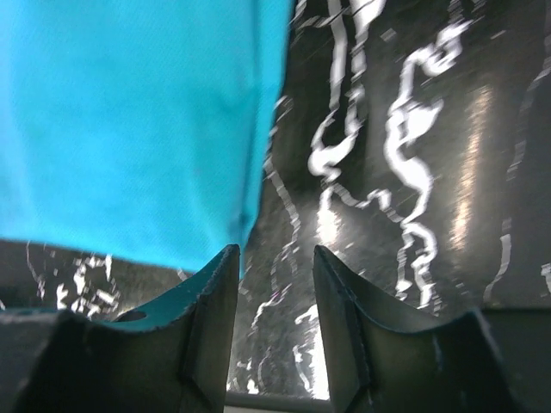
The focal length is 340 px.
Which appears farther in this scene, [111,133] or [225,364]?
[111,133]

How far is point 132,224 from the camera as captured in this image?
191 mm

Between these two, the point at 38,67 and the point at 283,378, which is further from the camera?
the point at 283,378

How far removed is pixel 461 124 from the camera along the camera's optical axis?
16.8 centimetres

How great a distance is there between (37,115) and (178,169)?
74 millimetres

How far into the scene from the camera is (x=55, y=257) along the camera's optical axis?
22.3 centimetres

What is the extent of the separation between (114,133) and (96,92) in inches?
0.81

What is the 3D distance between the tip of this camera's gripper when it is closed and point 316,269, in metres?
0.022

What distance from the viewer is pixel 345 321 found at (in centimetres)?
7.8

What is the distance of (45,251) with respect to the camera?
0.730ft

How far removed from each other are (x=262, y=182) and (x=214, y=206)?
0.029 meters

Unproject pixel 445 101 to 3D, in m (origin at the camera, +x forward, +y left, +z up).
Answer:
(0.165, -0.082, 0.054)

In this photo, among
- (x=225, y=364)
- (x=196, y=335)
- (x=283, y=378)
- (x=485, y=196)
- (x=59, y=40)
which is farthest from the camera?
(x=283, y=378)

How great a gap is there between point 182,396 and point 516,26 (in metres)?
0.194

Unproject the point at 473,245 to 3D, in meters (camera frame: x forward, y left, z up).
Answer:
(0.191, -0.111, -0.020)

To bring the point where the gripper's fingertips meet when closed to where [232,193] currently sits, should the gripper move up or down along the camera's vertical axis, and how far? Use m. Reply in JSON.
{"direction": "up", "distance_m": 0.029}

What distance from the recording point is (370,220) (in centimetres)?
19.2

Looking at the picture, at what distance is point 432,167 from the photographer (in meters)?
0.177

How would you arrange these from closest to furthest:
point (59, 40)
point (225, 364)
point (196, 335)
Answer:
point (196, 335) < point (225, 364) < point (59, 40)

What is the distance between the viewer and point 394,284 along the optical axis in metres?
0.205

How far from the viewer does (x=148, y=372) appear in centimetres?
5.3

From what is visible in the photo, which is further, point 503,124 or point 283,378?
point 283,378

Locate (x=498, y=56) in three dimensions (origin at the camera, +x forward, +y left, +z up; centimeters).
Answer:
(15.6, -10.3, 7.2)

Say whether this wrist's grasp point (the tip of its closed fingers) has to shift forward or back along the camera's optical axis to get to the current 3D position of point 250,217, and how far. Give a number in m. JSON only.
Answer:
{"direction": "forward", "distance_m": 0.047}

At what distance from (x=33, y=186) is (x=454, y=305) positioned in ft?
0.845

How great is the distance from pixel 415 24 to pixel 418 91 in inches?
1.18

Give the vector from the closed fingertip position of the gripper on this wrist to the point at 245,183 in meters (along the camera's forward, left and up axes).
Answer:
(0.036, 0.016, 0.034)
